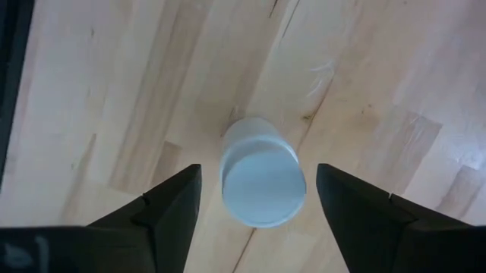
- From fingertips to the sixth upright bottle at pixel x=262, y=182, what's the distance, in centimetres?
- 0.6 cm
